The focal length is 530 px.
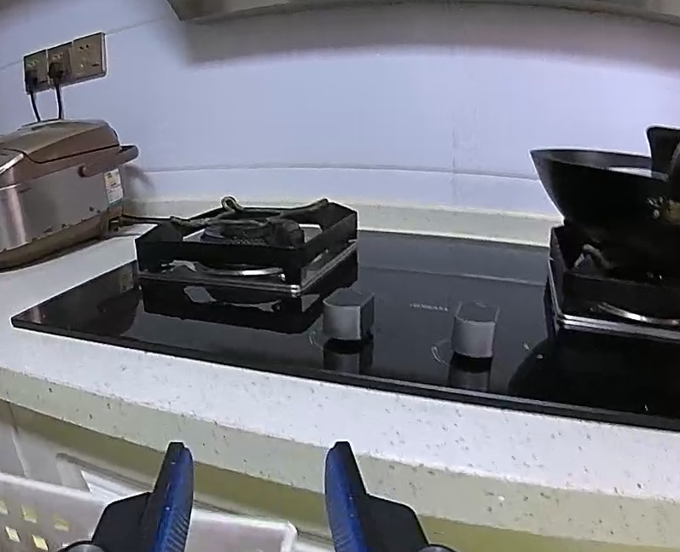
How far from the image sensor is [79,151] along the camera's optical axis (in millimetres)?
753

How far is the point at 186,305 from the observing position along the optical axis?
1.675ft

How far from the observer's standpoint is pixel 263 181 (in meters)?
0.92

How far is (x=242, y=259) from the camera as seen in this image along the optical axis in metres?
0.56

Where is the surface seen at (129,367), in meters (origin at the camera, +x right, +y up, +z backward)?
(-0.166, -0.071, -0.388)

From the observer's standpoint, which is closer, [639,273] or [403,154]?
[639,273]

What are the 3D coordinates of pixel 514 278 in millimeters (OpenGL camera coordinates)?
(202, 0, -588)

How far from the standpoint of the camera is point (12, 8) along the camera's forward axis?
0.97m

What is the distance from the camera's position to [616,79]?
689mm

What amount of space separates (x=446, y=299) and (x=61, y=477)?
43.1cm

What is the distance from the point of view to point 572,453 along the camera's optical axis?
0.28 m

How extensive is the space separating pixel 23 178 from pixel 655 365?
0.81 metres

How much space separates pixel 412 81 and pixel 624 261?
1.551ft

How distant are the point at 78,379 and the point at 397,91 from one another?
647mm

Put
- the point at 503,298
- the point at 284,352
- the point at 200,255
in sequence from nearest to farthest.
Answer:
the point at 284,352, the point at 503,298, the point at 200,255

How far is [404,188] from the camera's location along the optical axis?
84.9 centimetres

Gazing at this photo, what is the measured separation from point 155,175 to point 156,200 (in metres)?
0.05

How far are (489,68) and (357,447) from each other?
65.7cm

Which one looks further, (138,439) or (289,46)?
(289,46)

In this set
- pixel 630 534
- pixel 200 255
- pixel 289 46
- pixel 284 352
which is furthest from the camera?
pixel 289 46

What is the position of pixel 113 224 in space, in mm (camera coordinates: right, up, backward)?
(-388, 95, -849)

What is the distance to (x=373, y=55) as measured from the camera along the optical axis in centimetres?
79.7

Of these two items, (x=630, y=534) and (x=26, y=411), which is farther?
(x=26, y=411)
